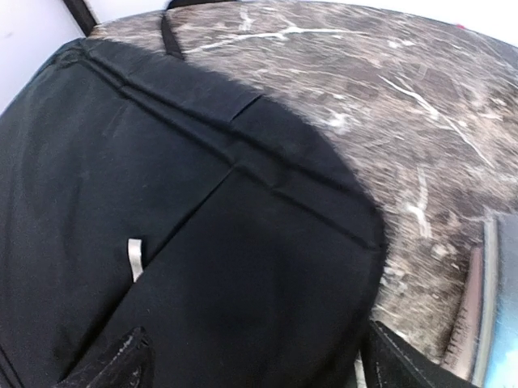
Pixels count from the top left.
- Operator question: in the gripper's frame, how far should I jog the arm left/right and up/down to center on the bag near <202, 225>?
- Left by 42 millimetres, down by 23 millimetres.
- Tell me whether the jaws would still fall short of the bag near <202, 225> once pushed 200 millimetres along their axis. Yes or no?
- No.
